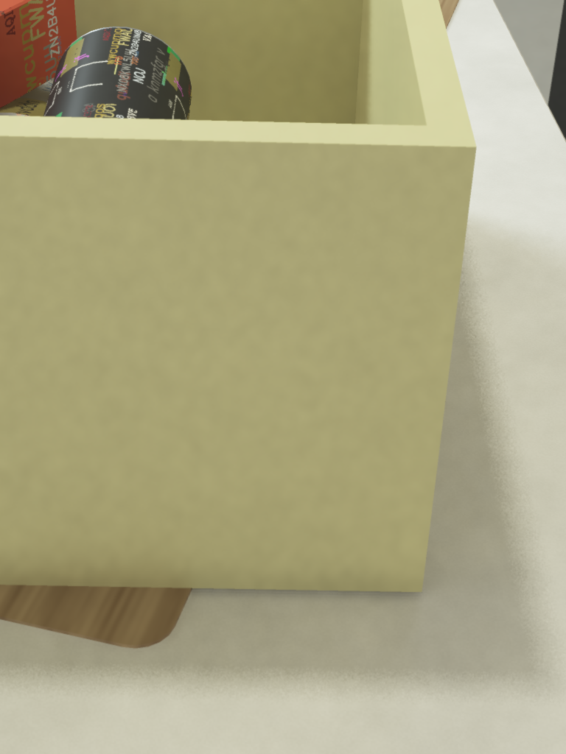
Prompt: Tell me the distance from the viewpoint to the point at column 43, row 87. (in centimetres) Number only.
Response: 57.5

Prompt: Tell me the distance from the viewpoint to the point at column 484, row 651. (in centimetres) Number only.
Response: 44.7

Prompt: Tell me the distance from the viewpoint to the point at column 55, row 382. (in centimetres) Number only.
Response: 41.3

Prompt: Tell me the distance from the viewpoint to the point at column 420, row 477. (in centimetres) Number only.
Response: 43.6

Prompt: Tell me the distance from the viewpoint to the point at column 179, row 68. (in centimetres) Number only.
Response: 51.1

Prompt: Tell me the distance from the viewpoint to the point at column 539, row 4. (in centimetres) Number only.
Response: 314.3

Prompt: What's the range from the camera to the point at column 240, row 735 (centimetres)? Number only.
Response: 41.6

